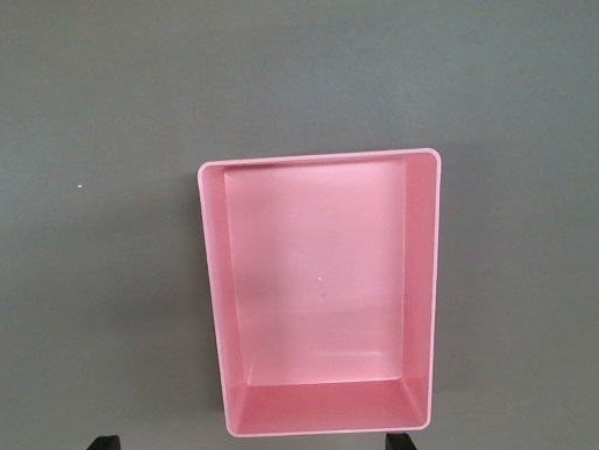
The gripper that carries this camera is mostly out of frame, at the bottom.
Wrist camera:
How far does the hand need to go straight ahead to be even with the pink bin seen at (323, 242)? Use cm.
about 40.7 centimetres
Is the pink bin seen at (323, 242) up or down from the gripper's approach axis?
up
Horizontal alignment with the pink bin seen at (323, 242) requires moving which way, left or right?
right
